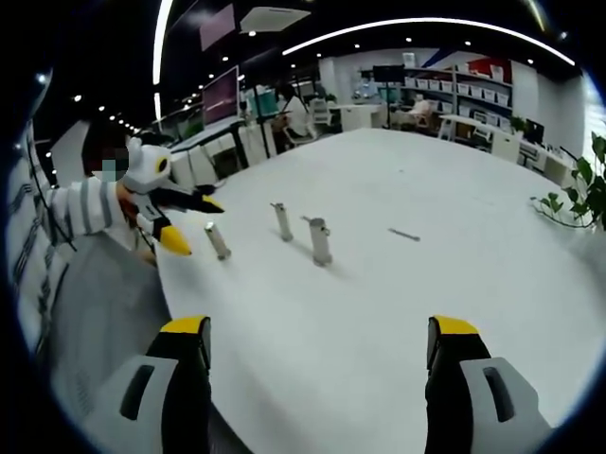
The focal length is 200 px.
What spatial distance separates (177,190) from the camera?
0.283m

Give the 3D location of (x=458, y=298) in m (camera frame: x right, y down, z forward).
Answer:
(0.177, 0.081, 0.187)

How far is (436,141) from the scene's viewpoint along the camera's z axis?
0.762 m

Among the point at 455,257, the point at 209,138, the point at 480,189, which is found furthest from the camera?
the point at 209,138

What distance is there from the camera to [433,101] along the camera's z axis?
346.9 centimetres

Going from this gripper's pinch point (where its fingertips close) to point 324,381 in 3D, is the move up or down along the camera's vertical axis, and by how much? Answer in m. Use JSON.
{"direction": "down", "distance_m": 0.078}

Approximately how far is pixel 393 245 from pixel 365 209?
0.106 m

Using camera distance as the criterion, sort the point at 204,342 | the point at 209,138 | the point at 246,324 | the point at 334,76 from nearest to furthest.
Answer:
the point at 204,342
the point at 246,324
the point at 209,138
the point at 334,76

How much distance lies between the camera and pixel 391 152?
630 millimetres

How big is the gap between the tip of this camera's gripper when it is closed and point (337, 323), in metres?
0.085

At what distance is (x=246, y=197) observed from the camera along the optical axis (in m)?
0.483

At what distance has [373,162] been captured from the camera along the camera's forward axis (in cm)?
56.3

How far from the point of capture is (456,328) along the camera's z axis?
2.87 inches

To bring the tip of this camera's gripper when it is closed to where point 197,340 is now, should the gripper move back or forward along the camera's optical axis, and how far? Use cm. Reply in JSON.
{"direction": "back", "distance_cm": 5.4}

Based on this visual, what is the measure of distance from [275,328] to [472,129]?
4.945 m

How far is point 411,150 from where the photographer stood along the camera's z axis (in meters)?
0.635

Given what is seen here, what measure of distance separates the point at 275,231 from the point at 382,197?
8.82 inches

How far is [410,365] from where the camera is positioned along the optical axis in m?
0.145

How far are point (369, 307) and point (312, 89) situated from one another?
6340mm

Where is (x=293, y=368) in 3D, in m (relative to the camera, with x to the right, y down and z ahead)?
(-0.019, 0.134, 0.163)

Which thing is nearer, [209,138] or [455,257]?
[455,257]

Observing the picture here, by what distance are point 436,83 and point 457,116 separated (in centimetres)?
189.7

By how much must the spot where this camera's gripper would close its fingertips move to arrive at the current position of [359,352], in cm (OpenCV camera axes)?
(4.2, 5.7, 4.3)

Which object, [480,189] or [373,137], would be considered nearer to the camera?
[480,189]

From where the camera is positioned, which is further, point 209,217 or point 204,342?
point 209,217

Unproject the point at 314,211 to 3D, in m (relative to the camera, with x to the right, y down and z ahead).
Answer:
(0.004, -0.038, 0.381)

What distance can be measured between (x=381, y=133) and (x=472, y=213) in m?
0.758
